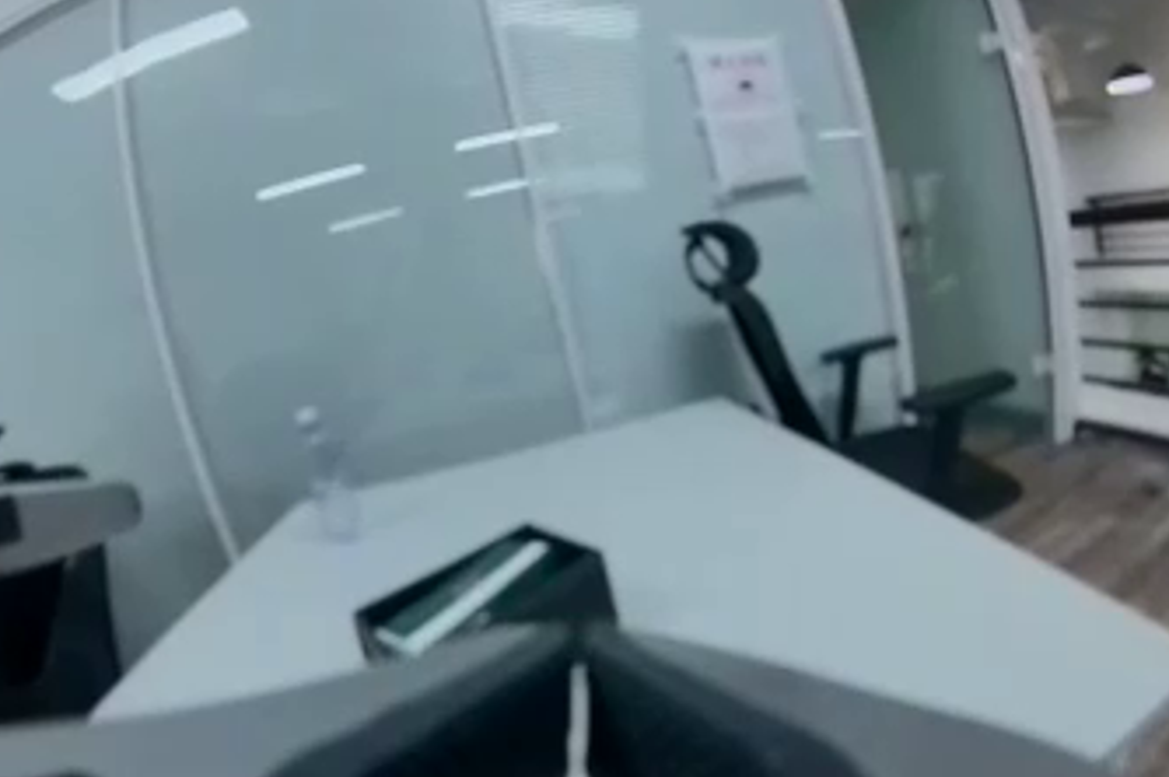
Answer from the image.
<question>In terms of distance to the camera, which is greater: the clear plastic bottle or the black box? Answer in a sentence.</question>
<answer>The clear plastic bottle, it's more distant.</answer>
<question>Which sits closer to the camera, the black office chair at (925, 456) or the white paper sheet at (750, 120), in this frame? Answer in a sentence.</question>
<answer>The black office chair is nearer the lens.</answer>
